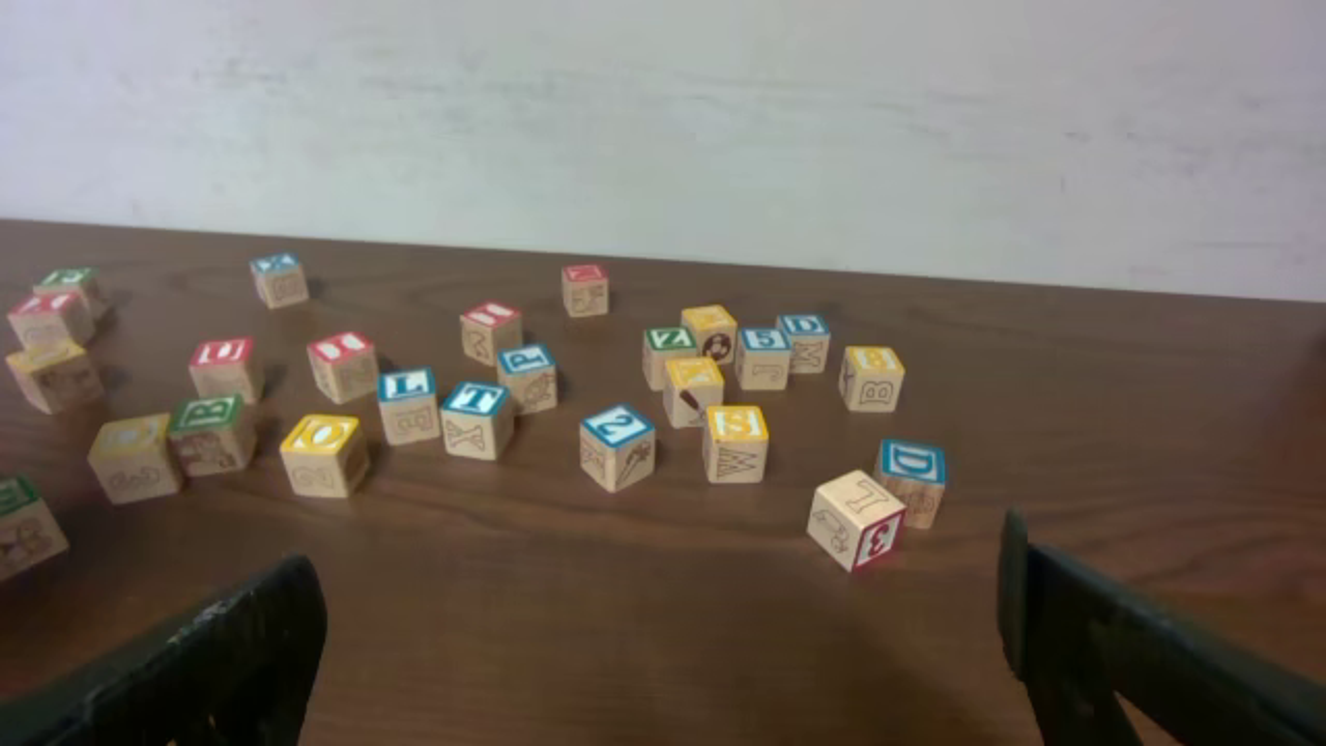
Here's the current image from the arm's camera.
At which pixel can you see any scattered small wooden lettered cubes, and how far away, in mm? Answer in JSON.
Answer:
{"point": [734, 440], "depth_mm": 348}
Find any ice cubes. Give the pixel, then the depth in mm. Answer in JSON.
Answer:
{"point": null, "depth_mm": null}
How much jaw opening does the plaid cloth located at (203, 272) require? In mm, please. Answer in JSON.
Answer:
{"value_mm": null}
